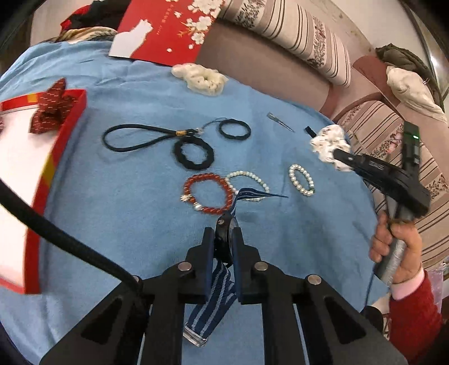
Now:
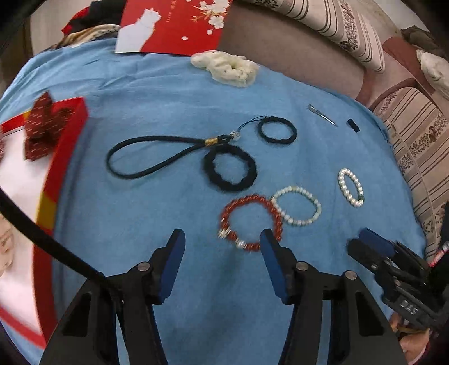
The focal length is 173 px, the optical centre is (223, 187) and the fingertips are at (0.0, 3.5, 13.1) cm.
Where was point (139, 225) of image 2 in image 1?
[120, 188]
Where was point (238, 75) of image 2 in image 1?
[209, 86]
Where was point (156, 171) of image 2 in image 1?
[138, 150]
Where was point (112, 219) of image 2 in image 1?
[99, 184]
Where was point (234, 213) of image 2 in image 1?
[194, 185]
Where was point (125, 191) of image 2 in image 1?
[111, 163]
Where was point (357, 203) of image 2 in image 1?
[306, 193]
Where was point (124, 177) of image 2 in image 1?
[113, 151]
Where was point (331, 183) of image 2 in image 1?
[281, 174]
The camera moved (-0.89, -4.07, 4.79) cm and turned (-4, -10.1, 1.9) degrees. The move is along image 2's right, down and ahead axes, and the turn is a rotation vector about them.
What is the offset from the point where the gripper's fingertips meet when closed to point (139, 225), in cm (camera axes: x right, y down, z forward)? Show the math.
In image 1: (120, 188)
Lens distortion: too large to triangulate
Depth by eye ~ 12.9 cm
Right of the camera ~ -6.9 cm
Down from the camera ~ 3.1 cm
Offset = (right, down, depth) - fingertips = (-6.9, 3.1, 12.9) - (0.0, 3.5, 13.1) = (-6.9, -0.4, -0.2) cm
Between the fingers? no
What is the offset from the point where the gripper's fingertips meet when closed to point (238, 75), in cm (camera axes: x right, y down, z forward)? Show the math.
In image 1: (209, 86)
Lens distortion: too large to triangulate
Depth by eye ~ 25.5 cm
Right of the camera ~ 2.6 cm
Down from the camera ~ -19.6 cm
Offset = (right, down, depth) - fingertips = (2.6, -19.6, 25.5) - (0.0, 3.5, 13.1) = (2.6, -23.1, 12.4) cm
Between the fingers? no
